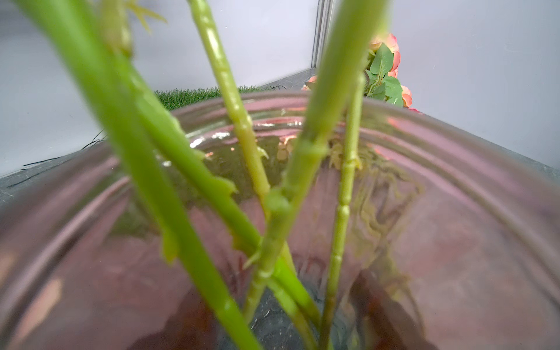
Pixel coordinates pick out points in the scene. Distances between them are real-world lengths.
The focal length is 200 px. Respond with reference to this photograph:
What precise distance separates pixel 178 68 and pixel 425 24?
0.598 meters

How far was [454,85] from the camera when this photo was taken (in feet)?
1.568

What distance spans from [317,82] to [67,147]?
508mm

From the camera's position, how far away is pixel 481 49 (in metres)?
0.423

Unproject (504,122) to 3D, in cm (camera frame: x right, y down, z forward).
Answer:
(50.5, -10.5, 44.0)

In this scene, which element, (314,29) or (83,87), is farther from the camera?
(314,29)

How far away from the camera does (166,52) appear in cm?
41.7

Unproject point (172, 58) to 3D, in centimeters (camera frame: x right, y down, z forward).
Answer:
(-23.6, -23.4, 42.8)

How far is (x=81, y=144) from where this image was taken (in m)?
0.378

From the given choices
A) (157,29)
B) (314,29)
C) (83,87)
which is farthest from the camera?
(314,29)

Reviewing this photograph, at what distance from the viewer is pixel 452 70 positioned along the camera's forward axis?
18.53 inches

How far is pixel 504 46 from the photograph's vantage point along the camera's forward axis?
15.73 inches

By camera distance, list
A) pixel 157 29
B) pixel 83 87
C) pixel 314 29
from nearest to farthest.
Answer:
pixel 83 87 → pixel 157 29 → pixel 314 29

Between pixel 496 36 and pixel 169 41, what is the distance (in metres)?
0.677

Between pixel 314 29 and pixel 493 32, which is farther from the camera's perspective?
pixel 314 29

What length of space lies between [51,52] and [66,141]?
0.139 metres

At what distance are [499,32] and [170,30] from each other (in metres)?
0.673

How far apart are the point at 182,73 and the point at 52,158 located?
0.923ft

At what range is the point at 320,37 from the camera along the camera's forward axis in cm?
64.4

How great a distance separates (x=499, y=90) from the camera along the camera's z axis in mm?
427

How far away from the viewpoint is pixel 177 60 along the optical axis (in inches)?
17.18

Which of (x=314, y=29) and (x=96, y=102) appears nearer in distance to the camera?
(x=96, y=102)

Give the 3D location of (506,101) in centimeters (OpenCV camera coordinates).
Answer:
(49.4, -14.4, 42.5)
